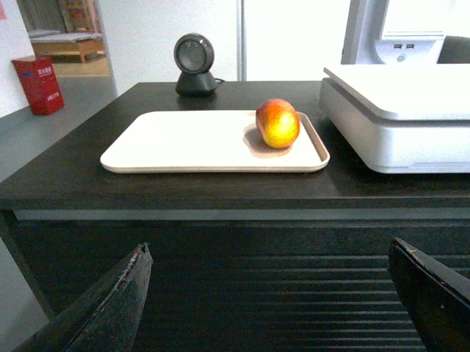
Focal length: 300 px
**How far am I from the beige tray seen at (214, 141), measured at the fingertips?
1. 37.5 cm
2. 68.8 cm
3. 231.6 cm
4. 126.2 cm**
1

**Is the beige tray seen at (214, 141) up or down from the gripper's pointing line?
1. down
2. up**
1

